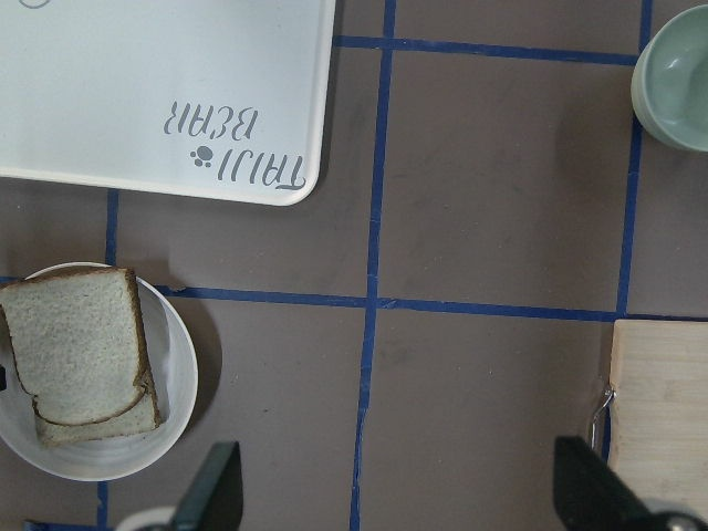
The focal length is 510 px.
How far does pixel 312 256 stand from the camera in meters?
0.48

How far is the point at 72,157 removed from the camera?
1.535 feet

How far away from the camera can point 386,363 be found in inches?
19.08

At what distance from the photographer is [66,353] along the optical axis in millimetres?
439

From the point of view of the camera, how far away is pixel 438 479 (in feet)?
1.61

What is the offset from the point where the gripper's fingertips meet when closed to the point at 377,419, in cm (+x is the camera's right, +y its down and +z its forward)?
(0.9, 8.9, 32.8)

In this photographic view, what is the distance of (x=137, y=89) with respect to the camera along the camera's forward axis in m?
0.46

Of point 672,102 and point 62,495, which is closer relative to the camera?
point 672,102

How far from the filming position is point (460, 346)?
1.588 feet

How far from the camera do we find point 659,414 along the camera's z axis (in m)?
0.47

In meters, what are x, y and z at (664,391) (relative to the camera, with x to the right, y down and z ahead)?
(0.283, 0.116, 0.472)

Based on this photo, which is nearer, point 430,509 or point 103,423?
point 103,423

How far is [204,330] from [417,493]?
256 millimetres

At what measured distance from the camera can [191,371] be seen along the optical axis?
465mm

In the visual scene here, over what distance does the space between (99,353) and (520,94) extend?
0.44 meters

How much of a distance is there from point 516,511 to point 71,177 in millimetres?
521

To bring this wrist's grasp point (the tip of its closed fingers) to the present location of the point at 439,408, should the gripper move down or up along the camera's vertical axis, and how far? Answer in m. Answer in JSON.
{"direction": "down", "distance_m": 0.078}

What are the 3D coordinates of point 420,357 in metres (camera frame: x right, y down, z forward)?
(0.061, 0.087, 0.485)

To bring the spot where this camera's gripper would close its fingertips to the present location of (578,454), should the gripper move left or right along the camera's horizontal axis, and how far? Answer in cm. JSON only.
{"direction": "right", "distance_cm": 4.5}

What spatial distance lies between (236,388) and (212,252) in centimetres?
13.0

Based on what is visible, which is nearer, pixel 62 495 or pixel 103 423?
pixel 103 423

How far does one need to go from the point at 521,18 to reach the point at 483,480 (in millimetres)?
432

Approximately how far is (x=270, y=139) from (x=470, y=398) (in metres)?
0.30

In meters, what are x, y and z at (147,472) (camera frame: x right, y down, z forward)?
(-0.200, 0.199, 0.492)

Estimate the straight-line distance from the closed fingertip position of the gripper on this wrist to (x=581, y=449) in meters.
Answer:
0.06
